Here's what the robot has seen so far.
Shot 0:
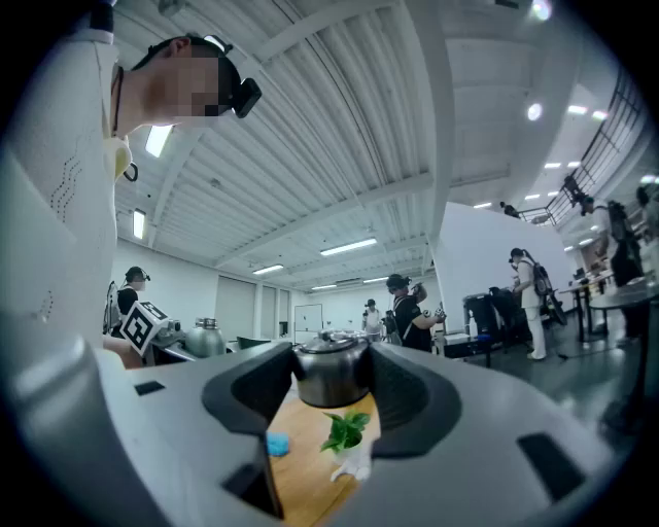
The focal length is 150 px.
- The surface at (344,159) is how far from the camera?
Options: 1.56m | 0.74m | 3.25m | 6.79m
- 1.56m
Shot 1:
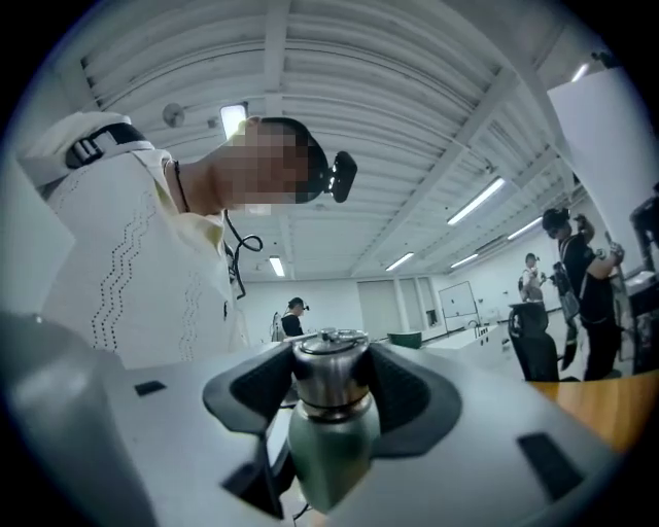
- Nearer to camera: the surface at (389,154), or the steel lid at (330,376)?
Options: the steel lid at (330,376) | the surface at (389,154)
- the steel lid at (330,376)
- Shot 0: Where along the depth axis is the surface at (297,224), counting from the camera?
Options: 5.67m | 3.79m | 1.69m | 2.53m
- 2.53m
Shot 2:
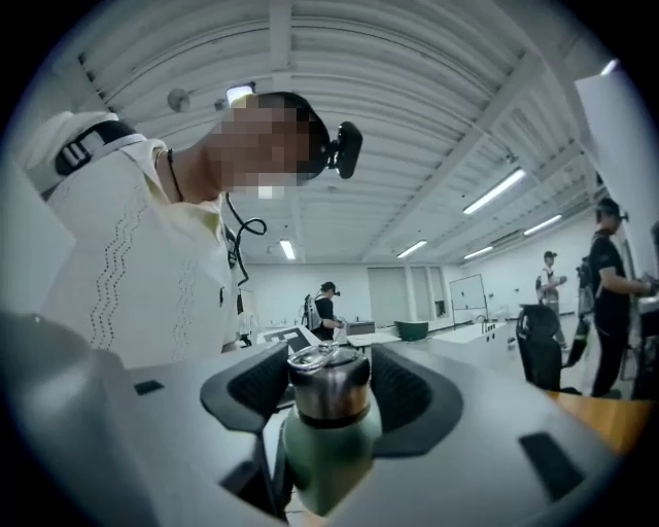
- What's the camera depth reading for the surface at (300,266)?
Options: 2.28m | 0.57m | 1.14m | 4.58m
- 4.58m
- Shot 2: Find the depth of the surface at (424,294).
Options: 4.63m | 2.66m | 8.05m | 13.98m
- 4.63m
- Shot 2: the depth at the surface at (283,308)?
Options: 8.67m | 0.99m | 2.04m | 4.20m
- 4.20m
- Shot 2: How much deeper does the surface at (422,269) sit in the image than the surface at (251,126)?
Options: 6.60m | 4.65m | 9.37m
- 4.65m
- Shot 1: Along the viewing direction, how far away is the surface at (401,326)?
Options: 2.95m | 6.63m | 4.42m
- 4.42m
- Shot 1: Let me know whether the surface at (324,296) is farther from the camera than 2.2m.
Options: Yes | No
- Yes
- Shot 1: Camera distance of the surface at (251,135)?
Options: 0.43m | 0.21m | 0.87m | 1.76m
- 0.21m
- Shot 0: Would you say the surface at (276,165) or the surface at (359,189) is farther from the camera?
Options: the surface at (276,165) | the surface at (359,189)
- the surface at (359,189)
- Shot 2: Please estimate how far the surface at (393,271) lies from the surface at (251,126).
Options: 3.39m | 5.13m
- 5.13m
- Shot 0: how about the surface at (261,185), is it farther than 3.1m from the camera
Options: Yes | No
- No
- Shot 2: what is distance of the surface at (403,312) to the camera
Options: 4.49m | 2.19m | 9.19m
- 4.49m
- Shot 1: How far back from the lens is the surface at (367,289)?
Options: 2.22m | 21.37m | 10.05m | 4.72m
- 4.72m
